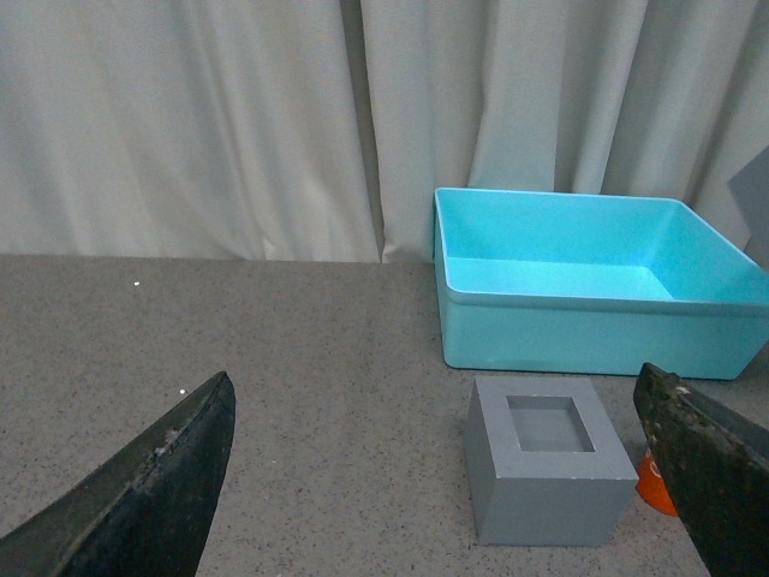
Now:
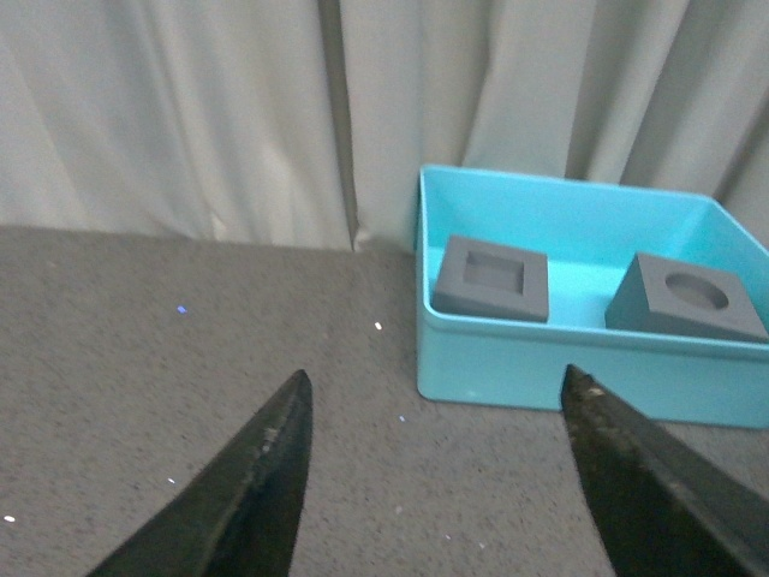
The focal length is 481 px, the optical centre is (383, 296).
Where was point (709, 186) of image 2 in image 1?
[678, 192]
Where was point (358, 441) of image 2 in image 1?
[400, 399]
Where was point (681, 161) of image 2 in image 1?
[651, 172]
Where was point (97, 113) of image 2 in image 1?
[177, 160]
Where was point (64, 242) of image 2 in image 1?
[144, 266]
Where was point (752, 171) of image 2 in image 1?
[713, 177]
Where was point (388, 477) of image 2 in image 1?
[427, 423]
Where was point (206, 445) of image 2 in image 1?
[281, 405]
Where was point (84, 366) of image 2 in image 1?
[177, 354]
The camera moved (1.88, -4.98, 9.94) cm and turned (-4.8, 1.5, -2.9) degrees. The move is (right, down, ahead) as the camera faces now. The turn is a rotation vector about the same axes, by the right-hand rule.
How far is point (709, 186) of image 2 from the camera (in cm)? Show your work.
In image 1: (678, 192)
Lens distortion: small
Corrected for the turn = (678, 192) rotated by (4.8, -1.5, 2.9) degrees = (673, 166)
Shift in x = 673 - 709 = -36 px
Pixels from centre = 673 - 383 = 290 px
Depth = (focal length * move right - pixels from centre * move ahead) / shift = (481 * 1.88 - 290 * 9.94) / (-36) = (904.28 - 2882.6) / (-36) = -1978.32 / (-36) = 55.0 cm
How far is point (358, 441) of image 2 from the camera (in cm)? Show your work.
In image 1: (400, 399)
Lens distortion: small
Corrected for the turn = (400, 399) rotated by (4.8, -1.5, 2.9) degrees = (383, 358)
Shift in y = 358 - 441 = -83 px
Pixels from centre = 358 - 296 = 62 px
Depth = (focal length * move down - pixels from centre * move ahead) / shift = (481 * (-4.98) - 62 * 9.94) / (-83) = (-2395.38 - 616.28) / (-83) = -3011.66 / (-83) = 36.3 cm
